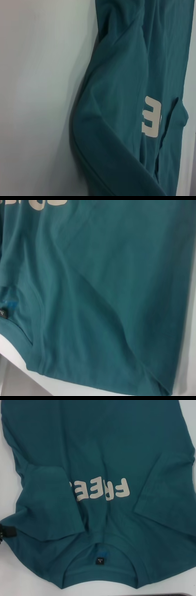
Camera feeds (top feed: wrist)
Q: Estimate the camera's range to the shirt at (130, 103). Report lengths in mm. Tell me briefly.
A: Close to 271mm.
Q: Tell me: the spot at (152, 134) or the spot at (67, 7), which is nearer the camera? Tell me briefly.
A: The spot at (67, 7) is closer.
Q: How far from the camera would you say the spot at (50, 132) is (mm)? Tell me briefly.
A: That's 182mm.
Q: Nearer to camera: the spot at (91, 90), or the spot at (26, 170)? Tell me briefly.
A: I'd say the spot at (26, 170).
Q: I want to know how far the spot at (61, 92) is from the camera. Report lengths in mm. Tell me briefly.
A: The camera is 191mm from the spot at (61, 92).
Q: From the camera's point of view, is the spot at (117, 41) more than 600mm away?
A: no
